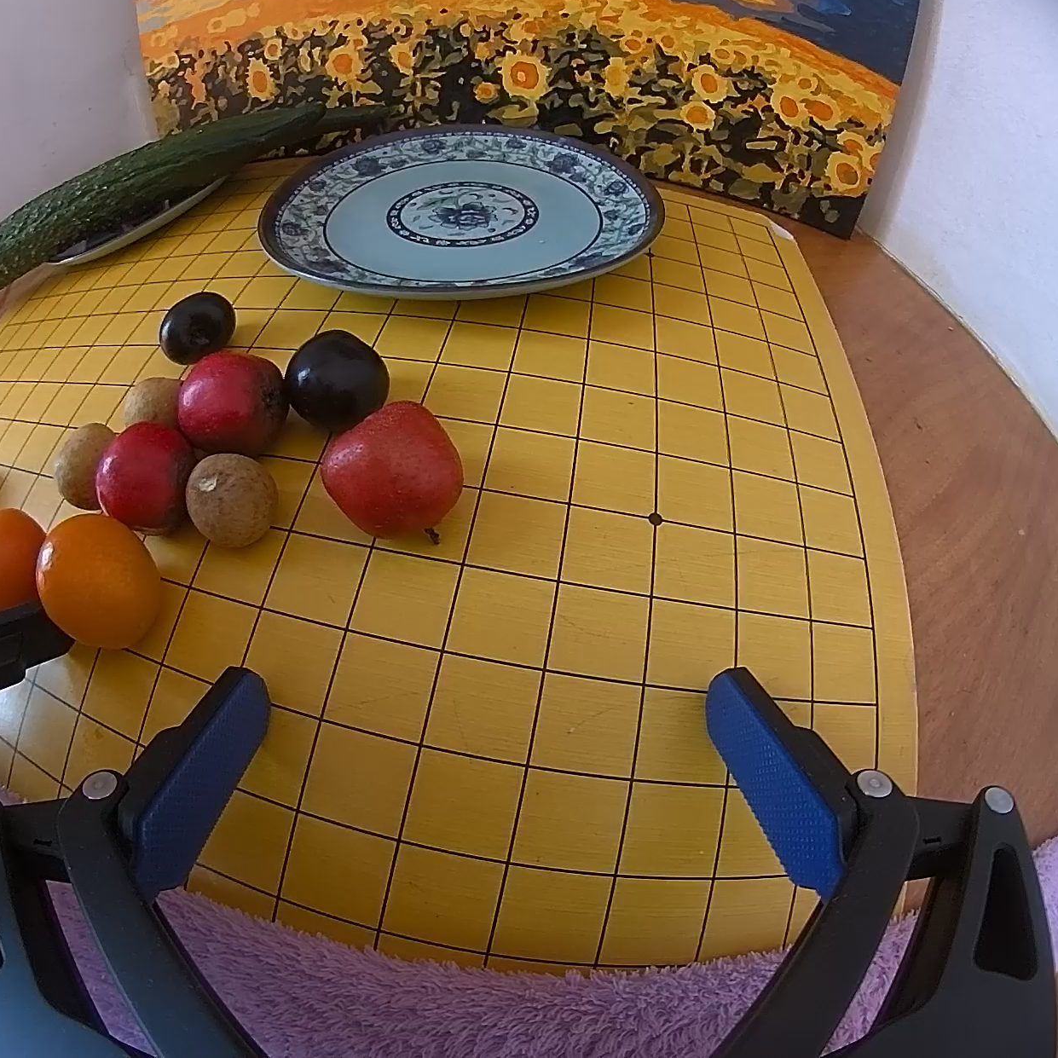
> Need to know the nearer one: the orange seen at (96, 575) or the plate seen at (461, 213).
the orange
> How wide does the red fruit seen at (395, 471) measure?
~29 millimeters
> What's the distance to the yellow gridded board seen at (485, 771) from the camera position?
~105 millimeters
